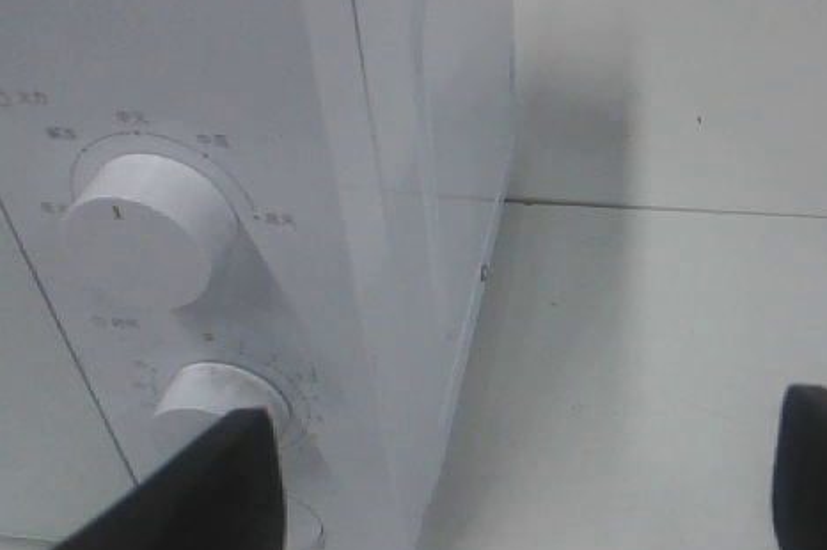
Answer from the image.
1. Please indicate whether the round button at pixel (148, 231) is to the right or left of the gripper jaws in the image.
left
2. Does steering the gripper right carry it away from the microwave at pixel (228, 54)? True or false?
True
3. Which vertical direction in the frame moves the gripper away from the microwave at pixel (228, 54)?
down
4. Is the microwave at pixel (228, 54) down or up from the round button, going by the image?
up
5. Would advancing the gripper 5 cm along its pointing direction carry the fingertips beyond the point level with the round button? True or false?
False
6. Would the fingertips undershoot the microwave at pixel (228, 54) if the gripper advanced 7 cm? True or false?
True
